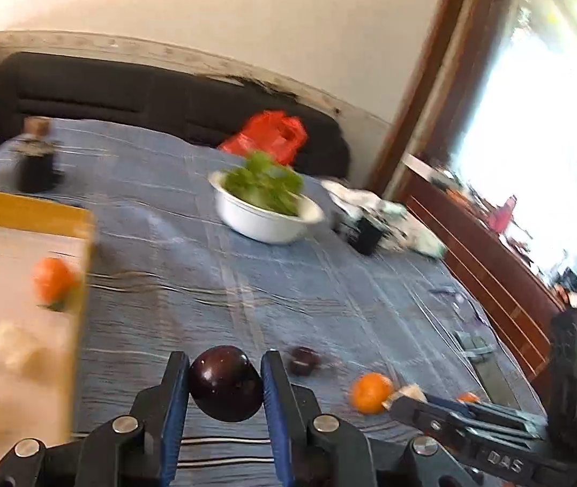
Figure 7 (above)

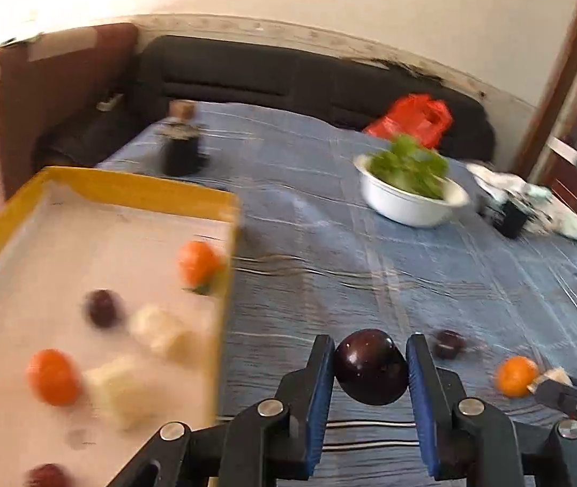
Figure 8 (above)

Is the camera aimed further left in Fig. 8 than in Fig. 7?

Yes.

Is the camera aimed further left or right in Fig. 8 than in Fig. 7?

Left.

